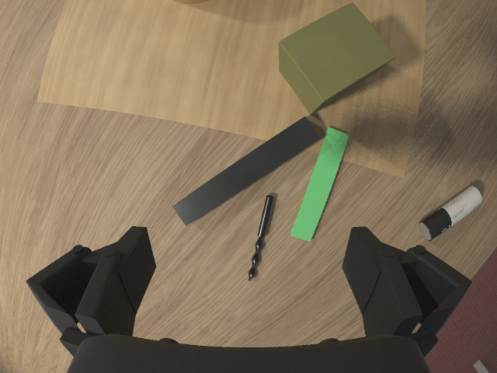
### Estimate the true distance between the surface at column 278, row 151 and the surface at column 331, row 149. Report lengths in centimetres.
approx. 4.4 cm

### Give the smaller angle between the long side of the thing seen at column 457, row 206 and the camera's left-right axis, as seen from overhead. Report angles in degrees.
approx. 29°

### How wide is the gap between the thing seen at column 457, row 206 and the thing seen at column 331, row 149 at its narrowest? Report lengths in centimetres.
approx. 9.4 cm

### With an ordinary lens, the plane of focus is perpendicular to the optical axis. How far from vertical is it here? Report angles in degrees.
approx. 78°

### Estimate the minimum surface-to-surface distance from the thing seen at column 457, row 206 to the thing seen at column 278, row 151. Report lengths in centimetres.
approx. 12.1 cm

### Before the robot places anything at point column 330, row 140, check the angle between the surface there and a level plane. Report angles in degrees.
approx. 0°

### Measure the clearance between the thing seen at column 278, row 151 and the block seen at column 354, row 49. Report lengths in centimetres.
approx. 0.6 cm

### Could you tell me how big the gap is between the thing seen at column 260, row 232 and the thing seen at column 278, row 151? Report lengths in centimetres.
approx. 1.6 cm

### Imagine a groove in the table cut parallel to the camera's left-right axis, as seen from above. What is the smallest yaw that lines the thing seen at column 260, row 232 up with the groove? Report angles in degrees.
approx. 78°

